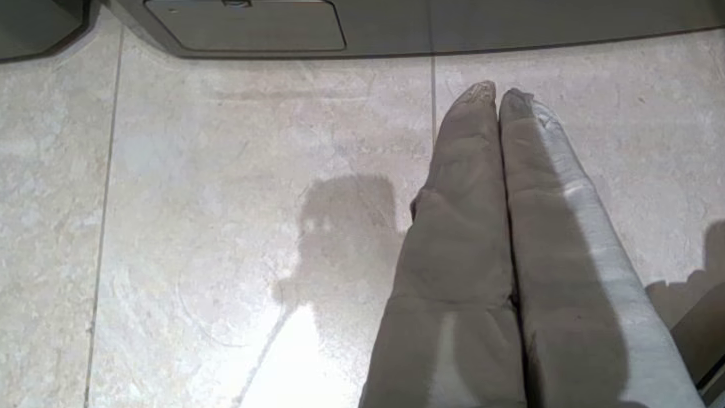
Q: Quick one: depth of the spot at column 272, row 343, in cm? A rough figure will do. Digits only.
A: 66
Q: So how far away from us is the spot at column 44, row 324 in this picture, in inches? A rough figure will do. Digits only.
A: 27
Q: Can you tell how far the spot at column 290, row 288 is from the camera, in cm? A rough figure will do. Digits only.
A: 67
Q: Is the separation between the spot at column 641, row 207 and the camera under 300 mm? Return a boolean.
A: False
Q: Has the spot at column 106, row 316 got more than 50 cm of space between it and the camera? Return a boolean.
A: True
